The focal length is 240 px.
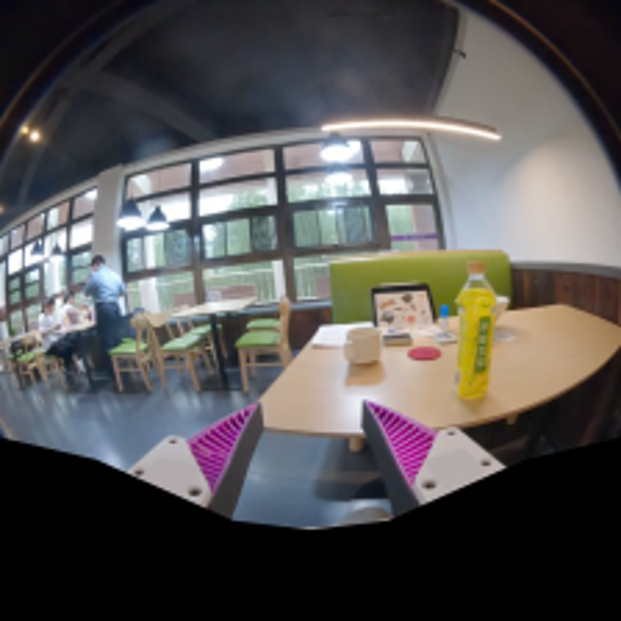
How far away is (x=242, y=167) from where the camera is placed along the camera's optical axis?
298.7cm

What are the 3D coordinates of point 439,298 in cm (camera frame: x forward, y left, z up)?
(136.2, -79.3, 6.9)

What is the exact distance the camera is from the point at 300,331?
3278 millimetres

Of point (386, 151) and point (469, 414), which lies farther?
point (386, 151)

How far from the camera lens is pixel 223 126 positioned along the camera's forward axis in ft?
7.59

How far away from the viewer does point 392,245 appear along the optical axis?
10.004 ft

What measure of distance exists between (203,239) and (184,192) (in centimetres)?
82.5

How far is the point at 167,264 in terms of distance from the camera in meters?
3.15

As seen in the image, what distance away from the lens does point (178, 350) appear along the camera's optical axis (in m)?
1.96

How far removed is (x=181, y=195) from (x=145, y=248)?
0.99 m

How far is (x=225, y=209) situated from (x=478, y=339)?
11.532ft

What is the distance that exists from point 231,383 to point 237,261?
5.878ft

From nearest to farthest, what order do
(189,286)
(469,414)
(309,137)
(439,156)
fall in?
(469,414)
(439,156)
(309,137)
(189,286)

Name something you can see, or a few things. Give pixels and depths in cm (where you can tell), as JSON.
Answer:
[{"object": "upright card", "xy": [403, 309], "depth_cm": 88.6}, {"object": "person", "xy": [106, 300]}, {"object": "green bench seat", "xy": [417, 273], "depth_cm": 137.7}, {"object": "tall yellow bottle", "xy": [478, 336], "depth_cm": 31.1}, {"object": "small white cup", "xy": [361, 345], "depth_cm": 54.2}, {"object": "pale wooden desk", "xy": [528, 370]}]

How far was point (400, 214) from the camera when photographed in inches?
116.49

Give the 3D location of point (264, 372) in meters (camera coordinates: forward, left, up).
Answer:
(2.429, 0.491, -0.662)

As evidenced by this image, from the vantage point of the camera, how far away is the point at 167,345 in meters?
2.04

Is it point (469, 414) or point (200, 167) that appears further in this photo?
point (200, 167)
